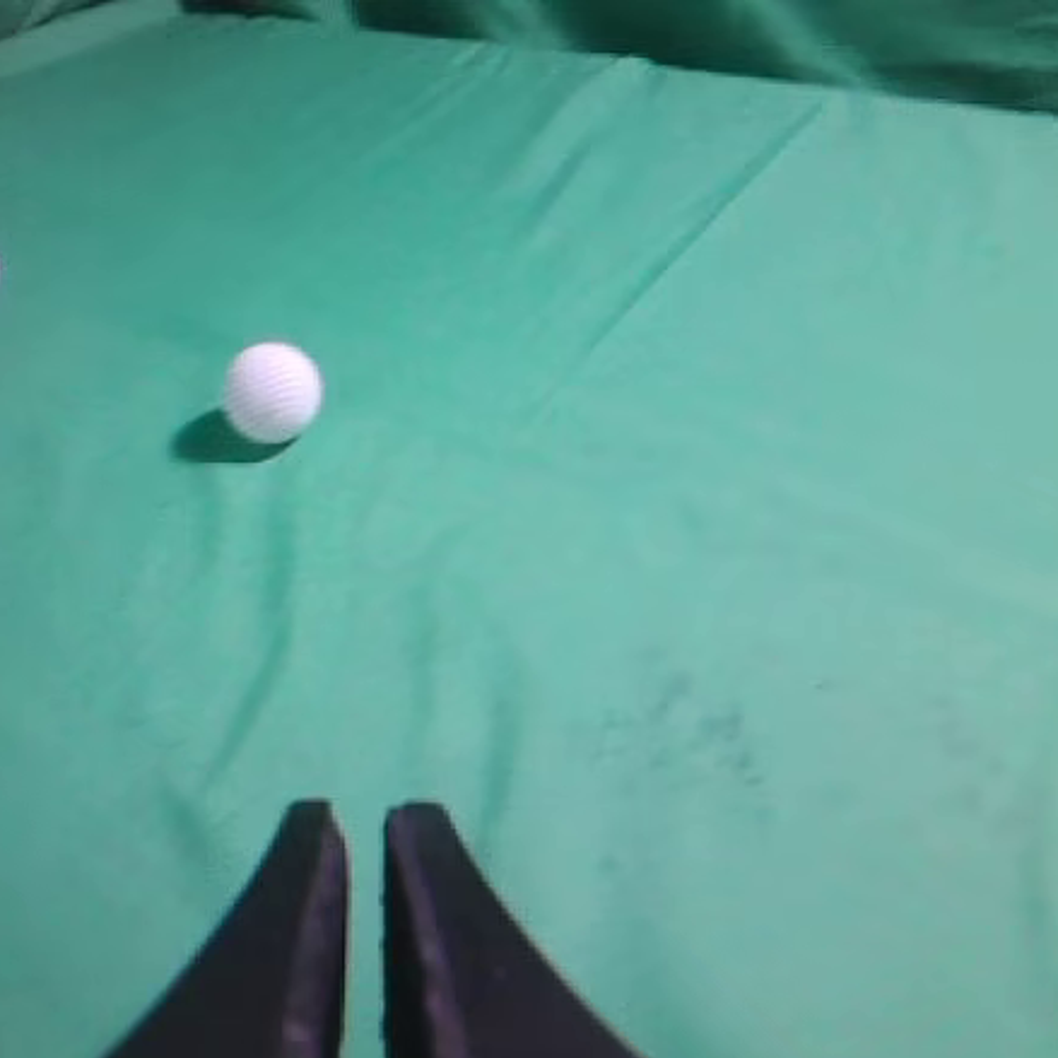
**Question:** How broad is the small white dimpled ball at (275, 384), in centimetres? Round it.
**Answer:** My estimate is 4 centimetres.

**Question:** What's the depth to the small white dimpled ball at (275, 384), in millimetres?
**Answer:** 477 millimetres.

